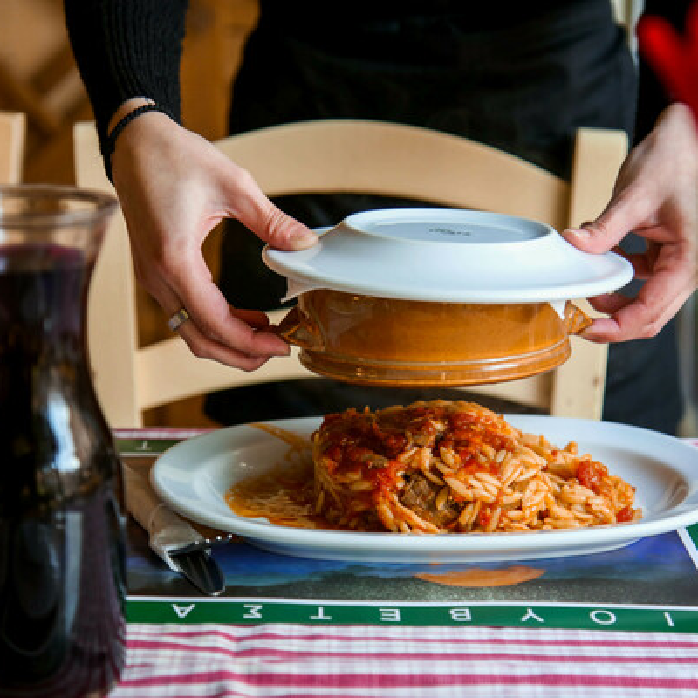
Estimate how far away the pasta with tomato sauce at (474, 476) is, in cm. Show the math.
Edges: (313, 490), (635, 490)
Actual size across the line of sight ~ 20.4 cm
Size in pixels = 635 - 313 = 322 px
Focal length ~ 1090 px
Depth = focal length * actual size / size in pixels = 1090 * 20.4 / 322 = 69.1 cm
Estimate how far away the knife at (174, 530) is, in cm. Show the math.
Edges: (122, 461), (222, 592)
Actual size across the line of sight ~ 9.7 cm
Size in pixels = sqrt((222 - 122)**2 + (592 - 461)**2) = 165 px
Depth = focal length * actual size / size in pixels = 1090 * 9.7 / 165 = 64.1 cm
